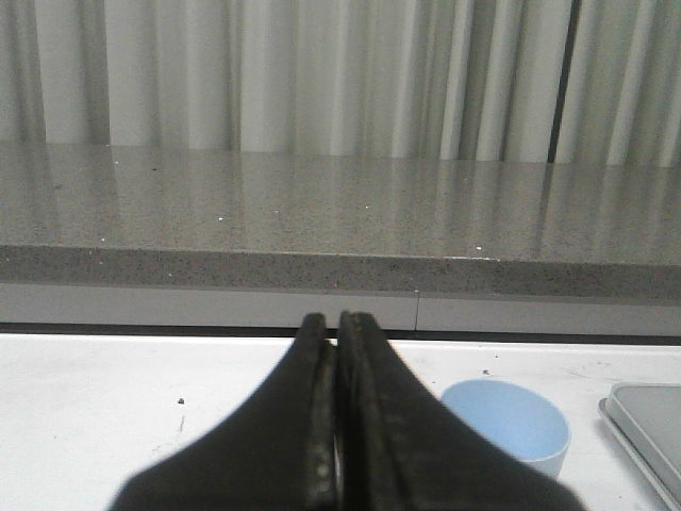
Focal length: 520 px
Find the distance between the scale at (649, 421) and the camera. around 38.3 centimetres
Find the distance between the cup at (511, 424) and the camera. around 34.6 centimetres
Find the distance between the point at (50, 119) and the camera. around 109.5 centimetres
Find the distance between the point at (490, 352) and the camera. around 54.6 centimetres
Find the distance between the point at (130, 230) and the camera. around 57.7 centimetres
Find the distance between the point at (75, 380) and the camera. around 46.6 centimetres
